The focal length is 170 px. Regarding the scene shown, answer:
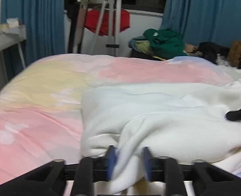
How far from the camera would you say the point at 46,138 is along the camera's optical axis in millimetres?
273

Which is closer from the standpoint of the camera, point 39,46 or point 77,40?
point 77,40

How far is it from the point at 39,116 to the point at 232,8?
7.360 feet

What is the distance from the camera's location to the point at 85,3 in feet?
3.571

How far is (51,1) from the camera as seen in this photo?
1538 millimetres

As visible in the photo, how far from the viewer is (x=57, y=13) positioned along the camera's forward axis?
63.81 inches

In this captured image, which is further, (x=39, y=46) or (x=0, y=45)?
(x=39, y=46)

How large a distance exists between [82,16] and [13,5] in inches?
48.26

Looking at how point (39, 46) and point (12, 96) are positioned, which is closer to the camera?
point (12, 96)

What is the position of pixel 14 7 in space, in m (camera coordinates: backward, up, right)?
(-1.508, 1.140, -1.320)

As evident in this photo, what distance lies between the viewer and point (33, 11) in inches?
61.49

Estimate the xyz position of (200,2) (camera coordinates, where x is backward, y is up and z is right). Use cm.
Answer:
(-150.7, 112.3, 89.5)

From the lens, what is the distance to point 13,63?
1.812 metres

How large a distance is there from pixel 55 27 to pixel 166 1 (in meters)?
1.276

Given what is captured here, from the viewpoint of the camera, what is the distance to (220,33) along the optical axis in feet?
5.441

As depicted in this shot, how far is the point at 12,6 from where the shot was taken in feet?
4.895

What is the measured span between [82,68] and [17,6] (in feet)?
5.948

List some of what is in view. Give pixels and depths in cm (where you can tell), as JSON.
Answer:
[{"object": "white knit garment", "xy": [172, 115]}, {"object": "metal stand", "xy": [112, 12]}, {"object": "pastel bed cover", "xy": [39, 111], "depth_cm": 33.7}]
